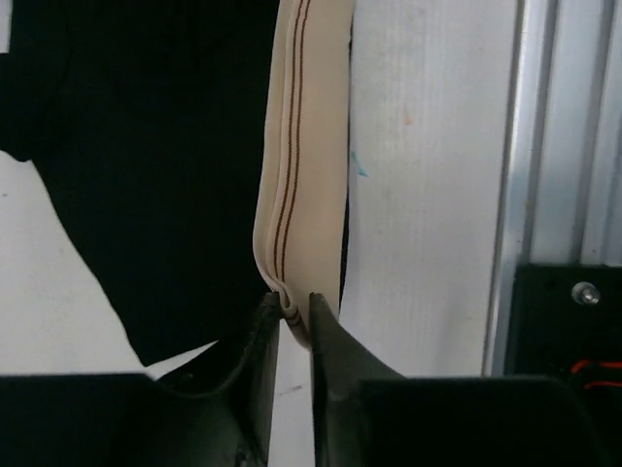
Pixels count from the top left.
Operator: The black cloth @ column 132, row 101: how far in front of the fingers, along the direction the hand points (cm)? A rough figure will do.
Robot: 11 cm
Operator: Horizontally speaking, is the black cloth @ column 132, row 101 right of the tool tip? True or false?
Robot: false
